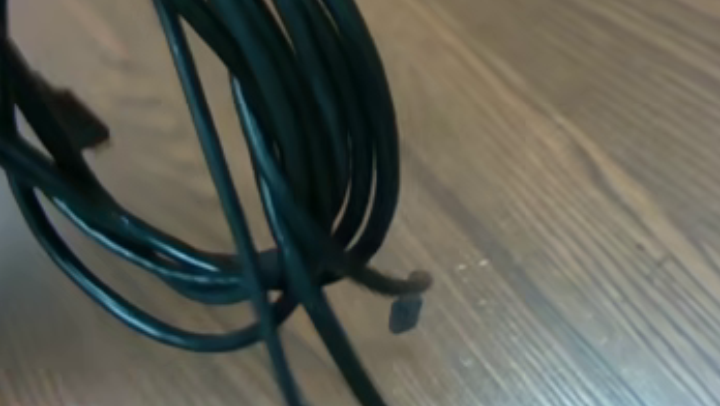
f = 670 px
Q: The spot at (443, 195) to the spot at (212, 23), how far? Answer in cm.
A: 23.4 cm.
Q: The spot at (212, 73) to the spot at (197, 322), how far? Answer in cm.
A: 15.5 cm.
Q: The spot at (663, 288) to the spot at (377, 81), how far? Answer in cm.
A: 22.5 cm.
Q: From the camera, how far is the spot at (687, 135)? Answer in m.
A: 0.330 m.
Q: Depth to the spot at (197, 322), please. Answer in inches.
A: 13.3 in.
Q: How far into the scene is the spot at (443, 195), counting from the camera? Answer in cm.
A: 34.1 cm.
